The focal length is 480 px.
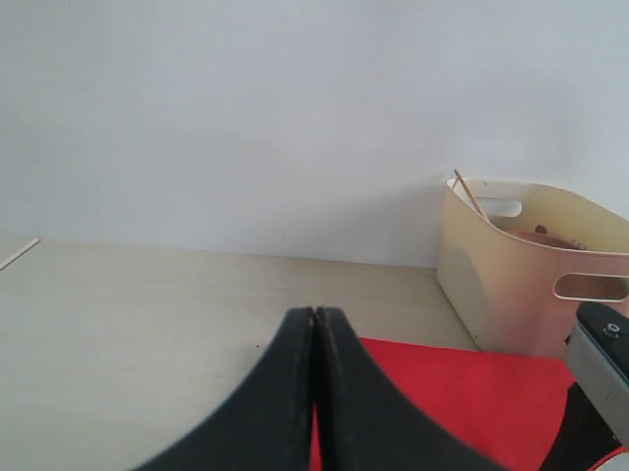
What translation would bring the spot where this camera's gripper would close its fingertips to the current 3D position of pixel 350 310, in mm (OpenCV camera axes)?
(44, 84, 458)

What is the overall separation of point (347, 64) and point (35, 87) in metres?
0.388

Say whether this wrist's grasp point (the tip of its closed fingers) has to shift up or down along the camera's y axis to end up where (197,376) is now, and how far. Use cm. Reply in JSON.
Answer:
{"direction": "down", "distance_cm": 11.9}

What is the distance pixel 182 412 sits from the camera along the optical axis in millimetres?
407

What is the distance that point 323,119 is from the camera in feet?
2.053

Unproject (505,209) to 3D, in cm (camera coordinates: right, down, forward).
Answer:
(27.3, -0.6, 68.8)

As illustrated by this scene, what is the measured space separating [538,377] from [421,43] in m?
0.395

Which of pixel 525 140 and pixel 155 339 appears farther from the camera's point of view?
pixel 525 140

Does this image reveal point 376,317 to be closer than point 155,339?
No

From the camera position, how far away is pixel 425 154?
2.130ft

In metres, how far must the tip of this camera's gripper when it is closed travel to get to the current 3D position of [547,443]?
0.352

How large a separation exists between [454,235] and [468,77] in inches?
7.98

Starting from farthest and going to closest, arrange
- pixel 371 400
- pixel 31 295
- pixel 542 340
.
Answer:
pixel 31 295 → pixel 542 340 → pixel 371 400

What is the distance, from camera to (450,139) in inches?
25.34

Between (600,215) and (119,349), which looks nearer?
(119,349)

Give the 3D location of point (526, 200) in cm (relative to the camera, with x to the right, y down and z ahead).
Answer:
(30.0, -1.9, 68.3)

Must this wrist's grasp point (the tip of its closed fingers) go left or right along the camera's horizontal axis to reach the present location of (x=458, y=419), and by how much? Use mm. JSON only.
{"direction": "right", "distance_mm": 118}

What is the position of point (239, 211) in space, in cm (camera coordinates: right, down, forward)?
(-10.2, -0.4, 67.3)

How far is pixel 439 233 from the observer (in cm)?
69.2

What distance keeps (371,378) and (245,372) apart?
402 mm

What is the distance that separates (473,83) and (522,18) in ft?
0.298

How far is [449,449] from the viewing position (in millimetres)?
63

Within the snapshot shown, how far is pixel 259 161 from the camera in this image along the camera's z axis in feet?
2.119

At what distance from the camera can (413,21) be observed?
584mm

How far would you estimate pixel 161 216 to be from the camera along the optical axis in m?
0.675

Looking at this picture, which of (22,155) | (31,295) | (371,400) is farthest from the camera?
(22,155)

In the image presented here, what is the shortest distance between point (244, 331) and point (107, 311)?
0.156 metres
